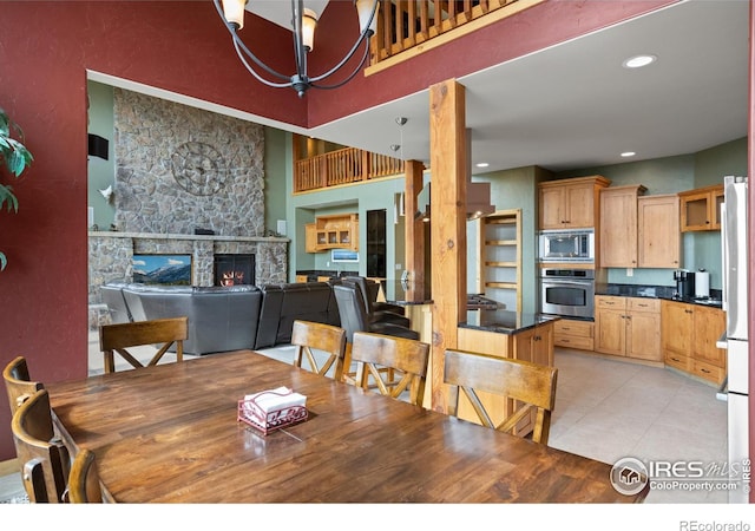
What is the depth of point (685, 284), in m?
4.86
